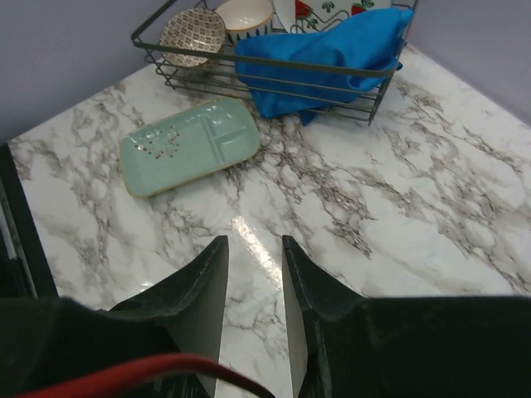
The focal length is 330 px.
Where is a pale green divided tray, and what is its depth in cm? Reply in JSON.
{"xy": [174, 151], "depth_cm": 53.0}
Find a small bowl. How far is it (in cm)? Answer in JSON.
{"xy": [247, 18], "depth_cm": 61.3}
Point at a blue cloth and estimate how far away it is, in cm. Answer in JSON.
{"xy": [366, 41], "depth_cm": 42.0}
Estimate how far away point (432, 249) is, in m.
0.420
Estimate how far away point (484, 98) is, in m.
0.520
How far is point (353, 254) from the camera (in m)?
0.429
